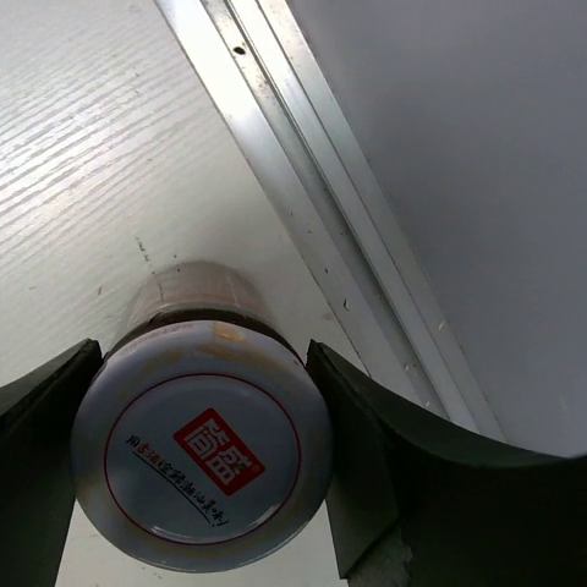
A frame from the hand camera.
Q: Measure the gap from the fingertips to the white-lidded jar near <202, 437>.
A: around 48 mm
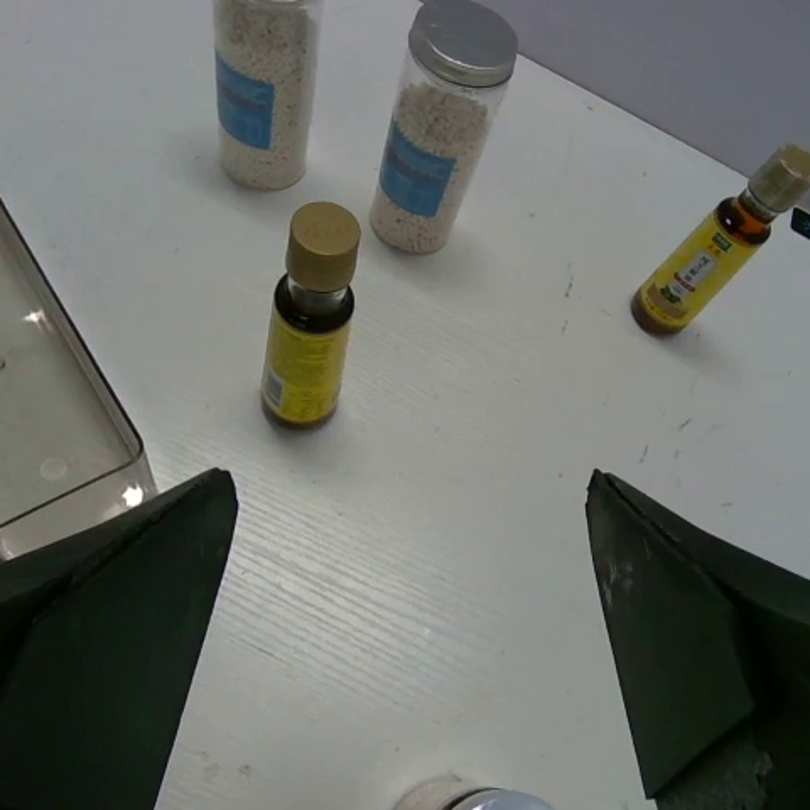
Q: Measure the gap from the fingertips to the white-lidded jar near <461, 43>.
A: around 287 mm
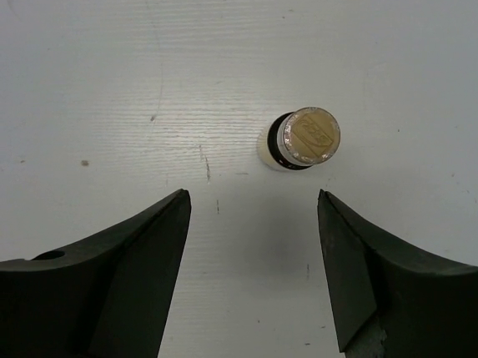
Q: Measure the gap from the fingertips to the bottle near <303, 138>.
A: around 38 mm
